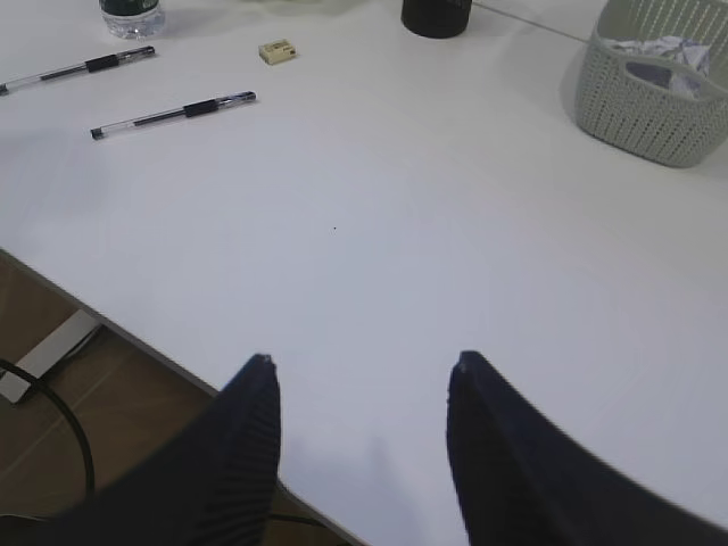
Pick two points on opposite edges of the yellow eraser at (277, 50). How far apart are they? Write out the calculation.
Real size ≈ 3.5 cm
Edges: (262, 56), (293, 46)
Apparent size = √((293 − 262)² + (56 − 46)²) = 33 px
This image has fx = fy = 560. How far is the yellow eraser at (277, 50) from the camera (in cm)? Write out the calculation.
Depth = focal length × real size / apparent size = 560 × 3.5 / 33 = 59.4 cm
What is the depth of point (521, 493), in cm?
7.3
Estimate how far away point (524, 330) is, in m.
0.396
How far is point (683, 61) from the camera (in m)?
0.486
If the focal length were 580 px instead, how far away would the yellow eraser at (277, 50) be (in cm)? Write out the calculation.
Depth = focal length × real size / apparent size = 580 × 3.5 / 33 = 61.5 cm
